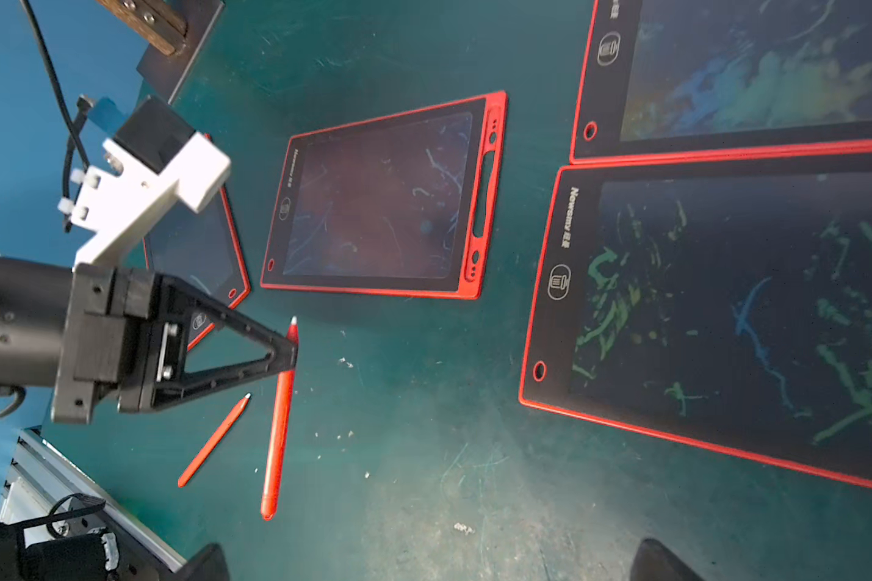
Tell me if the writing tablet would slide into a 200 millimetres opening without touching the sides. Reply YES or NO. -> YES
